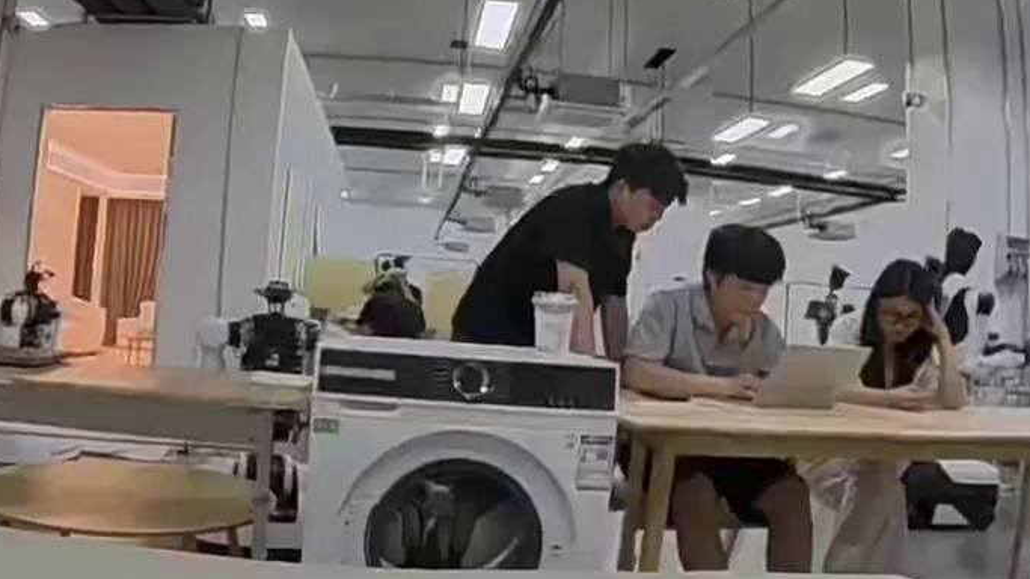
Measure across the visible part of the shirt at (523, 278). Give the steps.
Actual size ≈ 53.8 cm
Opposite edges: (456, 314), (618, 227)
Size in pixels = sqrt((618 - 456)^2 + (314 - 227)^2) = 184 px
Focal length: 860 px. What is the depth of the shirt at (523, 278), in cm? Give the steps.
Distance = focal length * actual size / size in pixels = 860 * 53.8 / 184 = 251.5 cm
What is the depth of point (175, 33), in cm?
657.3
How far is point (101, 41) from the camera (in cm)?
655.4
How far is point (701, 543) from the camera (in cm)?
214.9
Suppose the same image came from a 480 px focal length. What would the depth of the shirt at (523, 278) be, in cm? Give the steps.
Distance = focal length * actual size / size in pixels = 480 * 53.8 / 184 = 140.3 cm
